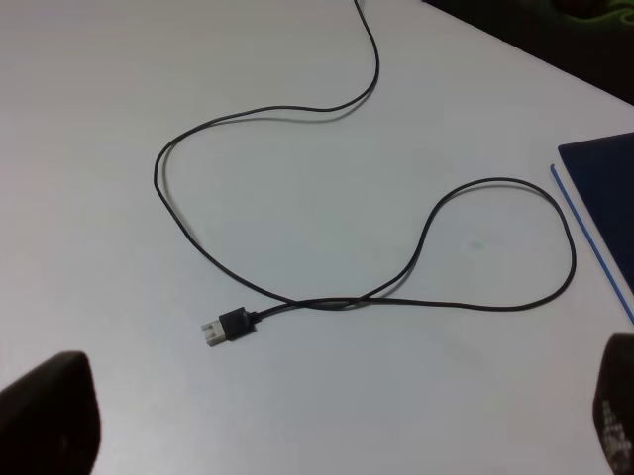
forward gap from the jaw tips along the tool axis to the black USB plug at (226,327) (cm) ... 20.6
